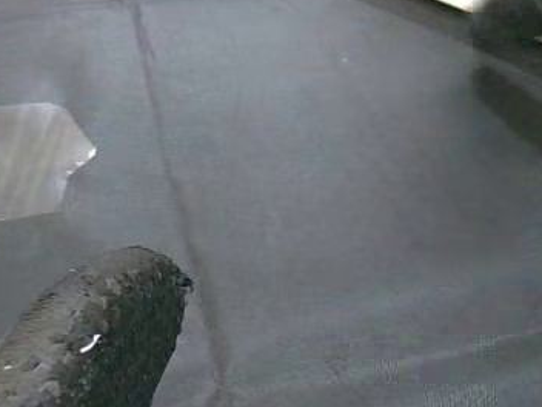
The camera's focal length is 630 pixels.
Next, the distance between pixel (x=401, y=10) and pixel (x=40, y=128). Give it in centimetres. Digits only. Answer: 17.1
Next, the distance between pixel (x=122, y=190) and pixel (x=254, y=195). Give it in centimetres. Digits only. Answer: 4.6
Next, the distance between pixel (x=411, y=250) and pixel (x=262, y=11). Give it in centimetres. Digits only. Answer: 15.0
